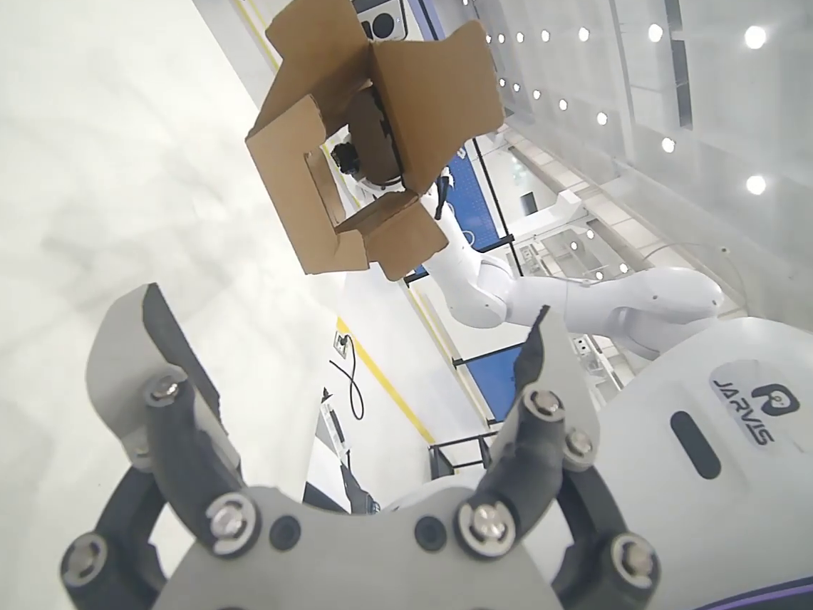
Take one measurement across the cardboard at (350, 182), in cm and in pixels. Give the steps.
True size: about 11.8 cm
Opposite edges: (322, 272), (395, 41)
Size in pixels = sqrt((395 - 322)^2 + (272 - 41)^2) = 242 px
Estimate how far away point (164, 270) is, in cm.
32.4
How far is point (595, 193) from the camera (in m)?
5.33
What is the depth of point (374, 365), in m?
2.26
